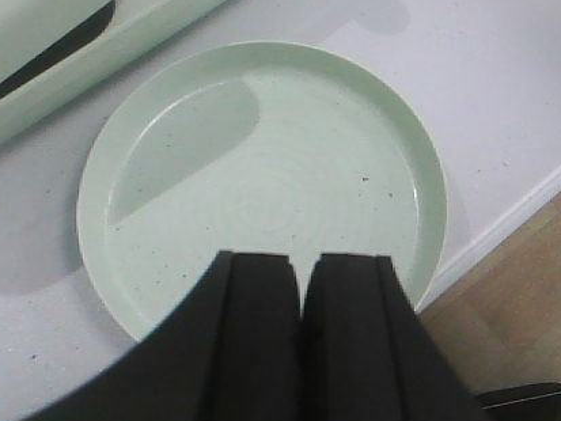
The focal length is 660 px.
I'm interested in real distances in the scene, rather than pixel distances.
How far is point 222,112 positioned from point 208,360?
29.3cm

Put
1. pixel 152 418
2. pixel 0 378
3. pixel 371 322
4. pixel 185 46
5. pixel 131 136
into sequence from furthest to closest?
pixel 185 46 > pixel 131 136 > pixel 0 378 > pixel 371 322 > pixel 152 418

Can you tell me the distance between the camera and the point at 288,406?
0.262 feet

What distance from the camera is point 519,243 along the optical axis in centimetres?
119.5

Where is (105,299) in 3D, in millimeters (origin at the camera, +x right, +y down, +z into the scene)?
(-80, 40, 314)

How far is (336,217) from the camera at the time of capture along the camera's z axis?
0.347 meters

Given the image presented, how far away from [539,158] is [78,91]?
251mm

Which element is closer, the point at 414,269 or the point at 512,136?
the point at 414,269

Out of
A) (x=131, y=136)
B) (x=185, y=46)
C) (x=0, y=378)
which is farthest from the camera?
(x=185, y=46)

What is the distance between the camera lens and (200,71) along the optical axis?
365mm

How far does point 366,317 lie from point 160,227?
0.848ft

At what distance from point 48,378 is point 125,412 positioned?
0.888 feet

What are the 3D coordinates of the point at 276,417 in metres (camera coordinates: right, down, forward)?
(0.000, 0.023, 0.078)

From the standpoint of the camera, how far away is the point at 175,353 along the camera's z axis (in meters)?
0.084

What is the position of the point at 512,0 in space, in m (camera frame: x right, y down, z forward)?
(0.146, -0.132, 0.406)

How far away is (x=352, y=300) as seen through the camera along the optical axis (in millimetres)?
100

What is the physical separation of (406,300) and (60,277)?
269mm

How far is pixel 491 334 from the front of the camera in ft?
3.708

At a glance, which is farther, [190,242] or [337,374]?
[190,242]

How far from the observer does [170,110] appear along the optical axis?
1.196 feet

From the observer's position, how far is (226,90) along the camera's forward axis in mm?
371

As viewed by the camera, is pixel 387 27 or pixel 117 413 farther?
pixel 387 27

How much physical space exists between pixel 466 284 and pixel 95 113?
921 millimetres
